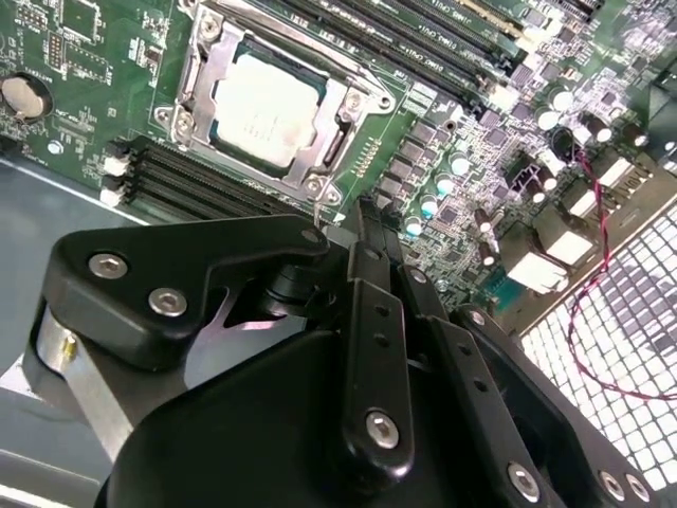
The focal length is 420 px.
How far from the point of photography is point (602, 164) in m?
0.186

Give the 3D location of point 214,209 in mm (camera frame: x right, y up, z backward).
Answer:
(-69, 24, -236)

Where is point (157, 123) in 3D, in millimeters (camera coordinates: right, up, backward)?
(-91, 65, -211)

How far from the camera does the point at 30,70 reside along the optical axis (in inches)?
7.99

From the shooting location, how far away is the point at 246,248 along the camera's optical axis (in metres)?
0.095

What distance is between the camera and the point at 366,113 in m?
0.192

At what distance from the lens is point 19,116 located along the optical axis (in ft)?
0.691

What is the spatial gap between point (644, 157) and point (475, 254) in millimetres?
89

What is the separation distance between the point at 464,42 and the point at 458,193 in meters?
0.071

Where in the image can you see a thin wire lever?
(318,210)

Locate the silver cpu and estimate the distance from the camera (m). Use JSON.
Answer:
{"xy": [264, 105], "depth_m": 0.191}

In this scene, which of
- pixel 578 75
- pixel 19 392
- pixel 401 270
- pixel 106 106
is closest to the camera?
pixel 401 270

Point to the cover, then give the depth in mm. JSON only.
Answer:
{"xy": [198, 80], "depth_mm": 190}

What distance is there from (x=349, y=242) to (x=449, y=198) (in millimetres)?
105

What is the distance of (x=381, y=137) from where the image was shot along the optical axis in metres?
0.201

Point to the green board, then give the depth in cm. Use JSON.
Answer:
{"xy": [85, 62], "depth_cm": 19.7}

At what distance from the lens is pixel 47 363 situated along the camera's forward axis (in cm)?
7.6

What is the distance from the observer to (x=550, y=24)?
16.5cm

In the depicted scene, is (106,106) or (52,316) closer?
(52,316)

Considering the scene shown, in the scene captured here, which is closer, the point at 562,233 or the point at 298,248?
the point at 298,248

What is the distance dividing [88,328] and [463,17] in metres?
0.171
